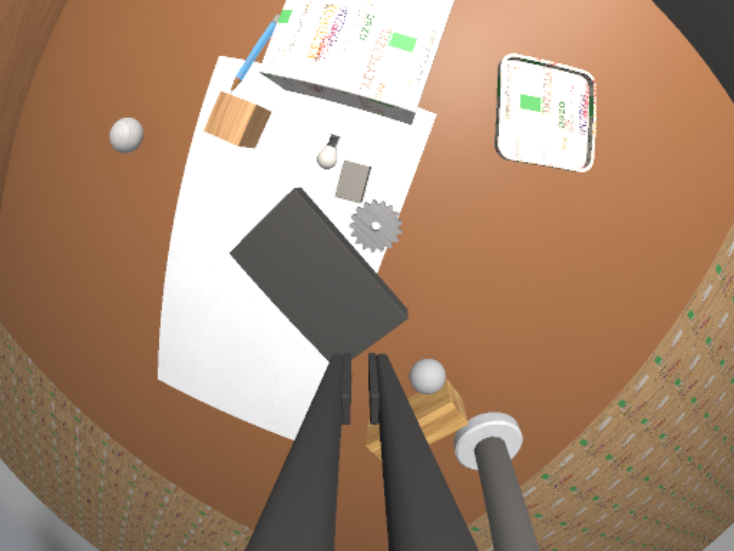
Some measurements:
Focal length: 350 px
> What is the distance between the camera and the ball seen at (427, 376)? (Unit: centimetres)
About 35.2 cm.
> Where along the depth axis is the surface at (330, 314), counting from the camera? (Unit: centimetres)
About 35.2 cm from the camera.
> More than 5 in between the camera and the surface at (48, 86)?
Yes
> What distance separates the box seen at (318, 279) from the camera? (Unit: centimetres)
Estimated at 34.2 cm.
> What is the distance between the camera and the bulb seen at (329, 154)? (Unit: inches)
Roughly 12.4 in.
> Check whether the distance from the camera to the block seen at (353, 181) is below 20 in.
Yes
